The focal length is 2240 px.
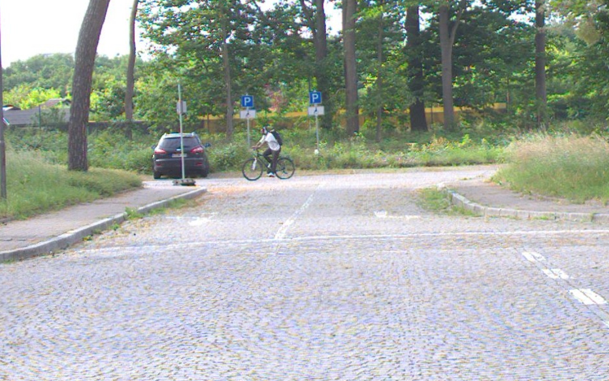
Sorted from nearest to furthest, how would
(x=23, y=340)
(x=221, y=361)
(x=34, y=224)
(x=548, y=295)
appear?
(x=221, y=361)
(x=23, y=340)
(x=548, y=295)
(x=34, y=224)

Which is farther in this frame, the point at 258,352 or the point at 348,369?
the point at 258,352

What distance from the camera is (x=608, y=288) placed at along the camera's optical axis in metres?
19.3

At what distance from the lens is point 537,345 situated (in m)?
14.7

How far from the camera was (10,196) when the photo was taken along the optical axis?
1531 inches

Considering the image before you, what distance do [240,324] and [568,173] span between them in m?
28.2

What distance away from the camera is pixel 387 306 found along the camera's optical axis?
18.0m

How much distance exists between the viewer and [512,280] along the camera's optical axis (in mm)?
20765

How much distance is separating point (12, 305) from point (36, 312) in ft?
3.01

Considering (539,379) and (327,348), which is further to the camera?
(327,348)

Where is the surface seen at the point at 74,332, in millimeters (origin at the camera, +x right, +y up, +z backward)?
(-1698, -1045, -16632)

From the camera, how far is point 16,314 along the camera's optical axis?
18436mm

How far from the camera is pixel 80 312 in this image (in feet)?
60.7

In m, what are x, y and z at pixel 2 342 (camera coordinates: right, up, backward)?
(-2.16, -1.08, -16.16)

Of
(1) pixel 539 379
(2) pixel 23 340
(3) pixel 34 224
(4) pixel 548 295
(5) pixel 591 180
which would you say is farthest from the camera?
(5) pixel 591 180

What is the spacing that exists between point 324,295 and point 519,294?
1682 mm

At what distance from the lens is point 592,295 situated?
18.6m

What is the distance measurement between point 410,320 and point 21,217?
817 inches

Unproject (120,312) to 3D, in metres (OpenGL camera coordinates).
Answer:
(-1.49, -0.98, -18.27)

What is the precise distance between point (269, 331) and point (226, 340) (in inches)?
26.1

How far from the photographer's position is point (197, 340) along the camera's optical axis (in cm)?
1558

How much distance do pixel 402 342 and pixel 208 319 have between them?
258cm
